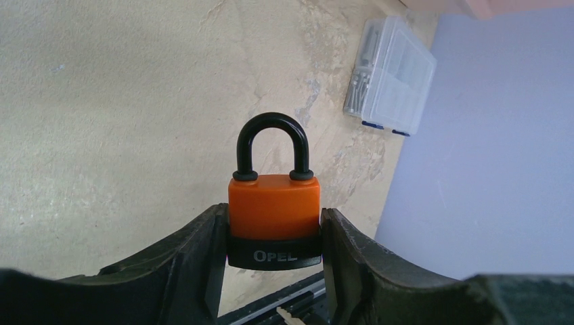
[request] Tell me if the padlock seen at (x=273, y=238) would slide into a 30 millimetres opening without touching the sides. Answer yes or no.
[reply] no
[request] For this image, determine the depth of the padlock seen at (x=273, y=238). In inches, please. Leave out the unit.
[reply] 5.2
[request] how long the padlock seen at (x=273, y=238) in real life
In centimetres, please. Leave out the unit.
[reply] 7.1
